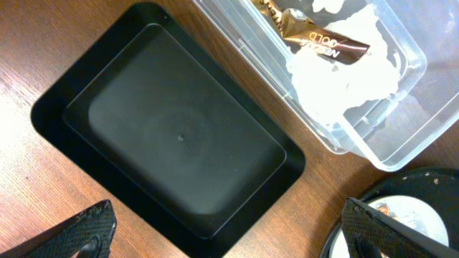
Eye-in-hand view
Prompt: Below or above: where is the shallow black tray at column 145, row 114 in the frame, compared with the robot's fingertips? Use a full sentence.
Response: The shallow black tray at column 145, row 114 appears above the robot's fingertips in the frame.

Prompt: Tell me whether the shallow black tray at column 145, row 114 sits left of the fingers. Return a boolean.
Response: True

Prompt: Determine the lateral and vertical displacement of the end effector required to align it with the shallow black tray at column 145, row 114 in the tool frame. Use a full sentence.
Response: Move the gripper 0.105 m to the left and 0.039 m down.

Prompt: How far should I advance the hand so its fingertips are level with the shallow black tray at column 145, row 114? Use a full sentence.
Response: Only counting the approach direction, the shallow black tray at column 145, row 114 is forward of the fingertip plane by 0.199 m.

